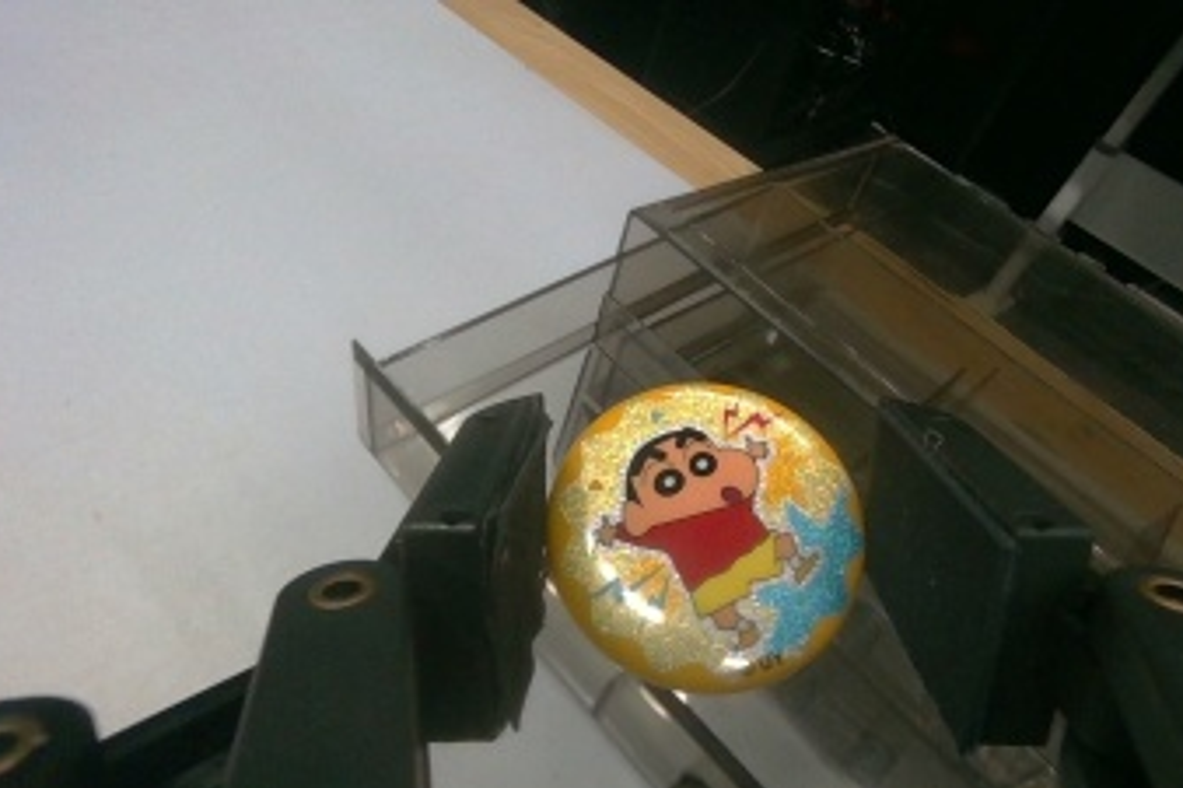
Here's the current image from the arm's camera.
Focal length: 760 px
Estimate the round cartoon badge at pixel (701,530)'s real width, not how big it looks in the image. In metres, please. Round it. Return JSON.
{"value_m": 0.04}
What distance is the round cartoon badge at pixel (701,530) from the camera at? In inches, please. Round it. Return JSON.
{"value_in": 3}
